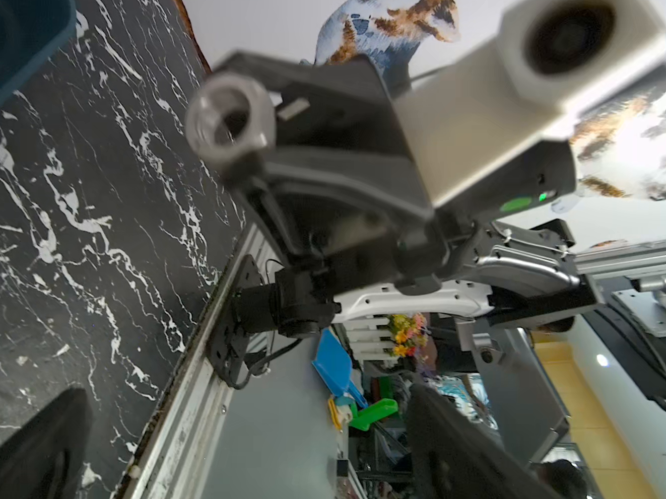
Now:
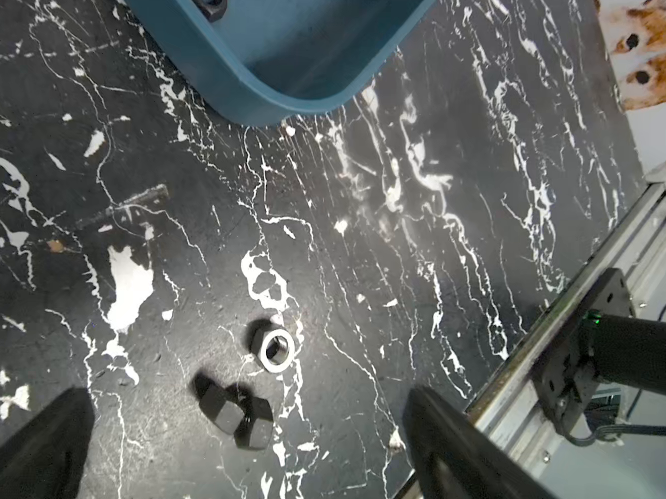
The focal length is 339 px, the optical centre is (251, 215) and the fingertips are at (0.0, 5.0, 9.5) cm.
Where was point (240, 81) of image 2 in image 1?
out of view
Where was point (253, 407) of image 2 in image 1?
out of view
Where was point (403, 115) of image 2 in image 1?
[47, 169]
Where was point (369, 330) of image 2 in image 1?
[37, 388]
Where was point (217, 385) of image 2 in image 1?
out of view
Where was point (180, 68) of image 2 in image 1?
out of view
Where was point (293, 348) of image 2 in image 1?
out of view
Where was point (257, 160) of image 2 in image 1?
out of view
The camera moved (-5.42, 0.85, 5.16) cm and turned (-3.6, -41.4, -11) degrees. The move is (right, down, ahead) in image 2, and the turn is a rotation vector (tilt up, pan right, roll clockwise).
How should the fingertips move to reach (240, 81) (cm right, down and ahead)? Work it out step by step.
Same point in image 1: out of view, so can't triangulate
Depth by eye ≈ 14.7 cm
Right of the camera ≈ -0.5 cm
Down from the camera ≈ -5.4 cm
Offset = (right, down, depth) − fingertips = (-0.5, -5.4, 14.7) − (0.0, 5.0, 9.5) = (-0.5, -10.4, 5.2) cm
Between the fingers? no
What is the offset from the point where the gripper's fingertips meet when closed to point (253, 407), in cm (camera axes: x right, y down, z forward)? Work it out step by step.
Same point in image 1: out of view, so can't triangulate
Depth by eye ≈ 18.6 cm
Right of the camera ≈ 0.1 cm
Down from the camera ≈ 9.9 cm
Offset = (right, down, depth) − fingertips = (0.1, 9.9, 18.6) − (0.0, 5.0, 9.5) = (0.1, 4.9, 9.1) cm
Between the fingers? no
